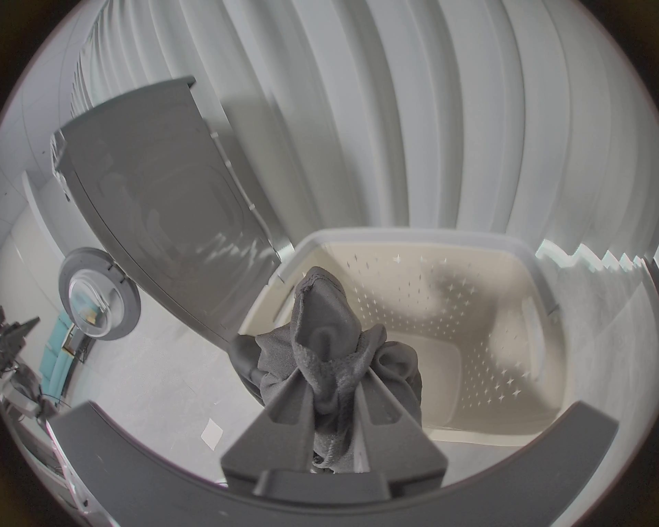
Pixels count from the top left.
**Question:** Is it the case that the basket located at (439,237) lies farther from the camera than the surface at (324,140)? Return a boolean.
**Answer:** false

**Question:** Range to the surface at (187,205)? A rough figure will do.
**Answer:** 36 centimeters

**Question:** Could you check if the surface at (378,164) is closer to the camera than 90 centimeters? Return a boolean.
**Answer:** true

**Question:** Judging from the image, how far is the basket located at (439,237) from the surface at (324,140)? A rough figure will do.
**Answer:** 49 centimeters

